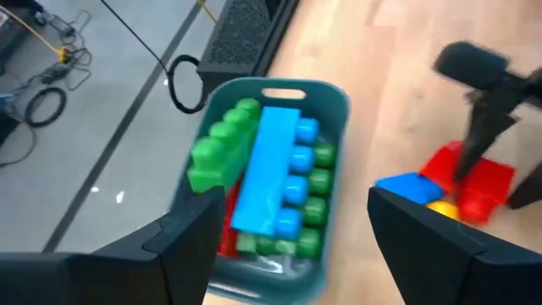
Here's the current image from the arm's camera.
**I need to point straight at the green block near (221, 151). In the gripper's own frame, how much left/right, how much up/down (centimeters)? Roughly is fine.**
5 centimeters to the left, then 2 centimeters down

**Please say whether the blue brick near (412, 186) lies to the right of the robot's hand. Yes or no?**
yes

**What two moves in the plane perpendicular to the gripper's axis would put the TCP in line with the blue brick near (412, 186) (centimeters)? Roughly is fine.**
12 centimeters to the right, then 6 centimeters down

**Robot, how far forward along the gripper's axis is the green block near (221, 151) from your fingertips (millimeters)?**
125 millimeters

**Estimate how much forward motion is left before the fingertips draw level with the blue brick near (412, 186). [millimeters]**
129 millimeters

